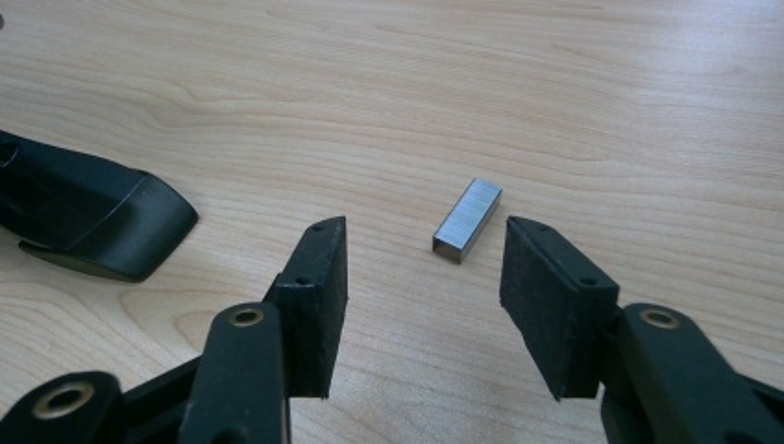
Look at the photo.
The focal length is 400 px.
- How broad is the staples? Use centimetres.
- about 1.4 cm
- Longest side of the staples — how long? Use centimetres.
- about 3.6 cm
